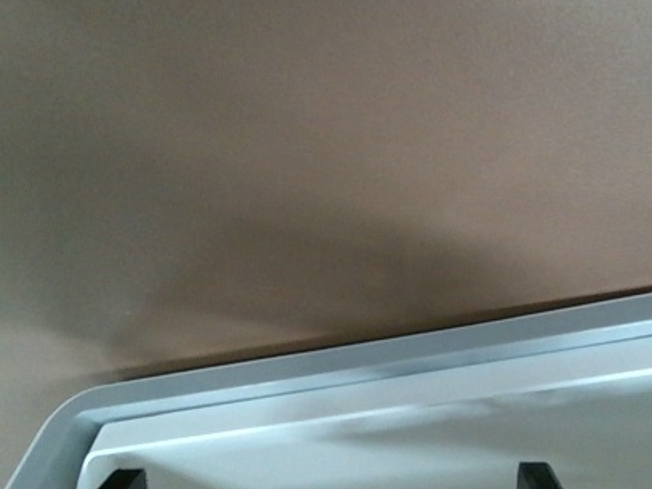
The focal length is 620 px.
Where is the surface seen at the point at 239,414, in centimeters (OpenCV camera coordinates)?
(-2.6, 5.2, 19.1)

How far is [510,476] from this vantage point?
193 millimetres

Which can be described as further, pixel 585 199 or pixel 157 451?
pixel 157 451

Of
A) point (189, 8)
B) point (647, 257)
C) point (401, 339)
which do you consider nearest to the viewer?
point (189, 8)

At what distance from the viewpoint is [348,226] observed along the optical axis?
0.172 metres

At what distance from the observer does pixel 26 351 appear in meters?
0.221

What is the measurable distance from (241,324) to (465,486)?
0.089m

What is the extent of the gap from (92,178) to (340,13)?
0.271 feet

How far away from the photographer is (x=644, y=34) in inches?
5.15

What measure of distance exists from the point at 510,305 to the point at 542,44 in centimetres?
7.9

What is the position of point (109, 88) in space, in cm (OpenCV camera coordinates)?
(-5.3, -3.8, 15.6)

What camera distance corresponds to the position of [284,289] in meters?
0.189

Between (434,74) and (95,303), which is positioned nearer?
(434,74)

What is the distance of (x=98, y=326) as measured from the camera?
0.209 metres

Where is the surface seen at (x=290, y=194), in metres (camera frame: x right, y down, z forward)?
(-0.009, -0.013, 0.168)

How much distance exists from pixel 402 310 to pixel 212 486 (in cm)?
8.7

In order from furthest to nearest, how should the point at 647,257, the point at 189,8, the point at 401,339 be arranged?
the point at 401,339 > the point at 647,257 > the point at 189,8

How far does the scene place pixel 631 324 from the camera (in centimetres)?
16.5

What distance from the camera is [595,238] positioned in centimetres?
16.4

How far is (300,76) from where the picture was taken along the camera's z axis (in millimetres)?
148

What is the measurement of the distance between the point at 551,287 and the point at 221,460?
0.115m

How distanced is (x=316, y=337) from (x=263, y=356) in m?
0.021

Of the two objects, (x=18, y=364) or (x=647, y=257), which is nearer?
(x=647, y=257)
